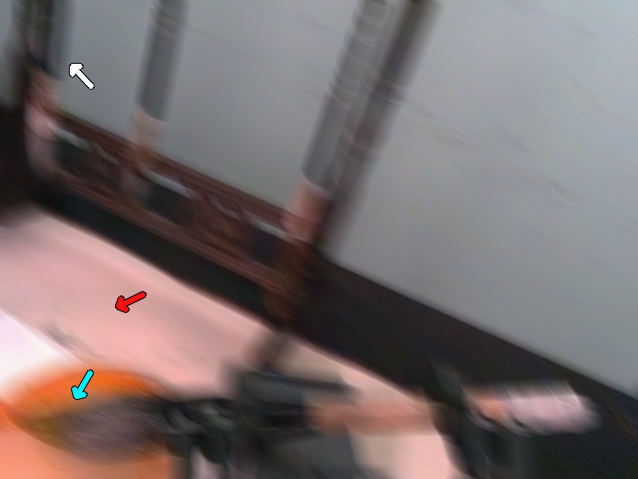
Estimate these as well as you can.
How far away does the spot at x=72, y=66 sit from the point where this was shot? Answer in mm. 527
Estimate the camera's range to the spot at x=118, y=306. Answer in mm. 331
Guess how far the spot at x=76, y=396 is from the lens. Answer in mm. 239
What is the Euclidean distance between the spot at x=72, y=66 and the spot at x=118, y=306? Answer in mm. 346
